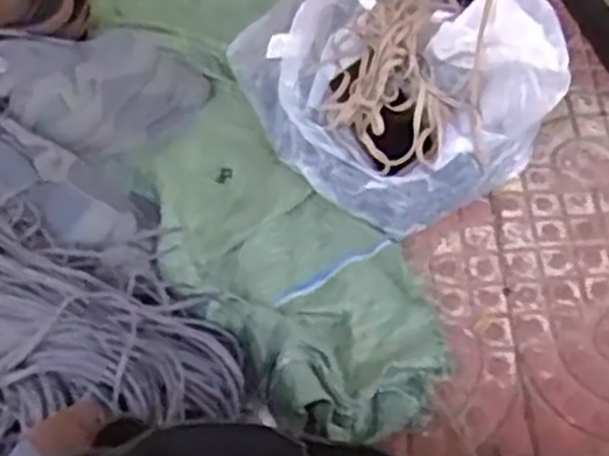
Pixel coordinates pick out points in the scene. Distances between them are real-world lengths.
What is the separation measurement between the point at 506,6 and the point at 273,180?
1.191 ft

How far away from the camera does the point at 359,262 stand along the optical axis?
97.5 centimetres

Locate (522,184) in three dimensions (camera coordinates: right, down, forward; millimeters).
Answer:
(272, -54, 1031)

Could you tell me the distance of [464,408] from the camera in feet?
2.857

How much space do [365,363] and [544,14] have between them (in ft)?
1.459

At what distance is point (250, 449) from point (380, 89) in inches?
24.27

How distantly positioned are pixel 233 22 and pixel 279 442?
973 mm

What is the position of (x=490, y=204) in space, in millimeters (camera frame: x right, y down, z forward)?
(228, -28, 1014)

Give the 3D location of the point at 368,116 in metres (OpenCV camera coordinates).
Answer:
(0.077, -0.135, 1.006)

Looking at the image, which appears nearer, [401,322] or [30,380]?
[30,380]

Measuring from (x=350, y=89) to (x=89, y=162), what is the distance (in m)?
0.332

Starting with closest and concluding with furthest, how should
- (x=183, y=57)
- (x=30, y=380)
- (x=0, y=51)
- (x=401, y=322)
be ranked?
(x=30, y=380), (x=401, y=322), (x=0, y=51), (x=183, y=57)

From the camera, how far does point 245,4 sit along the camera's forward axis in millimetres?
1330

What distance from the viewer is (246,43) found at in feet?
3.863

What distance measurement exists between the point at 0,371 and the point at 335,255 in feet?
1.229

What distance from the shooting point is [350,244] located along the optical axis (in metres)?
0.999

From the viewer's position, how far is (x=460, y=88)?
3.259 feet

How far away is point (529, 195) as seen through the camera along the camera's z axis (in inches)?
40.39

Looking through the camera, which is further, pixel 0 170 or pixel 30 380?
pixel 0 170

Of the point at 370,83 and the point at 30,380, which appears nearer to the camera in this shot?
the point at 30,380

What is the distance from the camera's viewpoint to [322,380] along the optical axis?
844mm

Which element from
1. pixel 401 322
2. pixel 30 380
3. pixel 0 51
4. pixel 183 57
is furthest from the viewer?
pixel 183 57

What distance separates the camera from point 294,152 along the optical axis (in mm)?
1062
